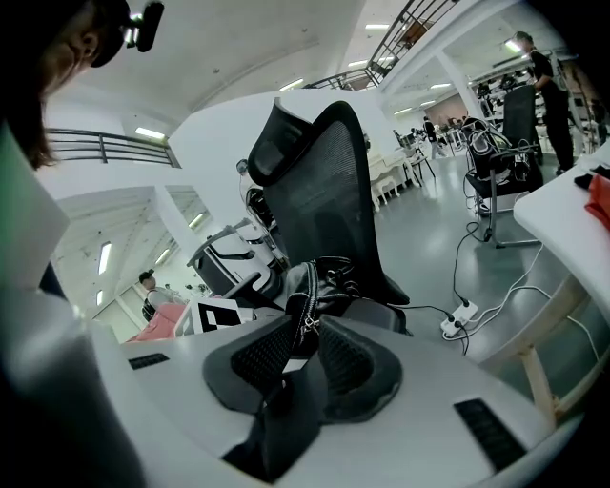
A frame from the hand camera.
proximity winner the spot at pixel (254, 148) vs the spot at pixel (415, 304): the spot at pixel (254, 148)
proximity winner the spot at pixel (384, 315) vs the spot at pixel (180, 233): the spot at pixel (384, 315)
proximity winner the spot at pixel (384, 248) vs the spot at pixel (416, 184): the spot at pixel (384, 248)
